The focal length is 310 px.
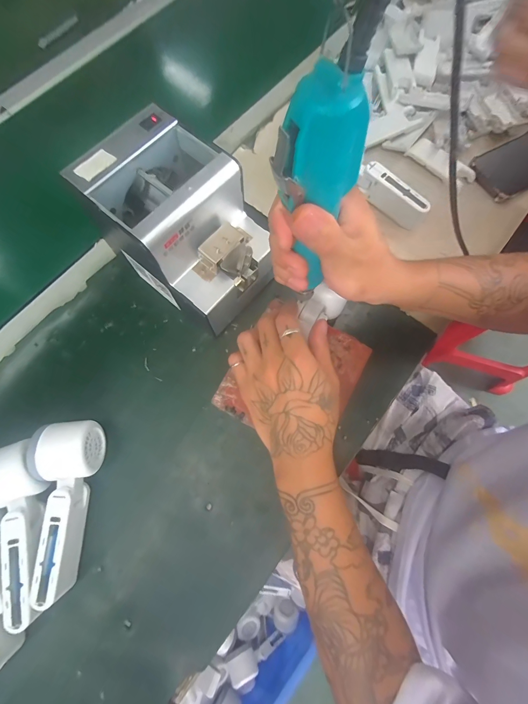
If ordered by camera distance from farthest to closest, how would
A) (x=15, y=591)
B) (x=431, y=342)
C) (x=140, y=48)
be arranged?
1. (x=140, y=48)
2. (x=431, y=342)
3. (x=15, y=591)

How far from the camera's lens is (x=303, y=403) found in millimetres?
273

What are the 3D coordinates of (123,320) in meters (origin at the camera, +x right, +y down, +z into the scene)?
(-0.183, -0.042, 0.400)

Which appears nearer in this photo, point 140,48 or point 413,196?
point 413,196

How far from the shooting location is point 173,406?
367 millimetres

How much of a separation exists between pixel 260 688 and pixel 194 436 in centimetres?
73.1

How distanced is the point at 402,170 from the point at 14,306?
48.28 inches

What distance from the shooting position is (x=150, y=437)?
35.3 centimetres

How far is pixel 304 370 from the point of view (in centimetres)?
27.2

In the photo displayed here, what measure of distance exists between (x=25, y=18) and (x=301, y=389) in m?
1.114

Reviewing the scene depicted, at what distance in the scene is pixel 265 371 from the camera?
0.941 ft

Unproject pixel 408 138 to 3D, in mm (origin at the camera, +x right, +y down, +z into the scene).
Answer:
(224, -330, 472)

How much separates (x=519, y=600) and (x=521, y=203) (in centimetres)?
48.5

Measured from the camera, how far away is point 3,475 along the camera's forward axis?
0.304 metres

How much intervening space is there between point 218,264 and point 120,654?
40.1 cm

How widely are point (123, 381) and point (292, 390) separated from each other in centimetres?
22.7

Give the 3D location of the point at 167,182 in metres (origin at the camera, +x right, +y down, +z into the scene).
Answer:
(-0.112, -0.197, 0.356)

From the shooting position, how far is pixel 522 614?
23.6cm

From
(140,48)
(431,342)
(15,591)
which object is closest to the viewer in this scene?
(15,591)

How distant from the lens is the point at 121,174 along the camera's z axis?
11.80 inches

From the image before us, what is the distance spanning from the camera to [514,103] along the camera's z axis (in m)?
0.488

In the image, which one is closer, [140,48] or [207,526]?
[207,526]

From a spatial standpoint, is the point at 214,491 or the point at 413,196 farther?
the point at 413,196
